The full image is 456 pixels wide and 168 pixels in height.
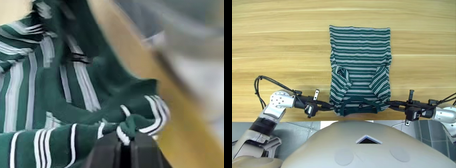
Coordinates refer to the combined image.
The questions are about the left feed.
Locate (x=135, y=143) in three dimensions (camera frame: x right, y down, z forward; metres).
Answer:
(0.010, 0.024, 0.077)

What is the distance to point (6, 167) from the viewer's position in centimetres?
12.1

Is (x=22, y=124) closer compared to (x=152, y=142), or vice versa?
(x=152, y=142)

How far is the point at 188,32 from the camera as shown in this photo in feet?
0.458

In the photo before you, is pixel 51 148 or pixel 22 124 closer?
pixel 51 148

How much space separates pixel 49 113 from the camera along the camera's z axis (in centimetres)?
16.2

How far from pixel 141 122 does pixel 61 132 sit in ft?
0.154

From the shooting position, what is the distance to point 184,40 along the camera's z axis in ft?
0.479

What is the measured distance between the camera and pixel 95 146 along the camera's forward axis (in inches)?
3.02

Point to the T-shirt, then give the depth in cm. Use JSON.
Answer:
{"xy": [40, 140], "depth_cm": 12.0}

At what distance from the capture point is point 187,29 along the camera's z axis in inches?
5.44

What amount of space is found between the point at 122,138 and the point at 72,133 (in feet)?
0.125

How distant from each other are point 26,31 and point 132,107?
0.650ft

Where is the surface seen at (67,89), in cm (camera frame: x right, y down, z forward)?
(-3.7, 0.6, 17.3)

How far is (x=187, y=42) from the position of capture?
146mm

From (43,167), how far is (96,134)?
3.8cm

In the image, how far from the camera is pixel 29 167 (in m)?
0.118
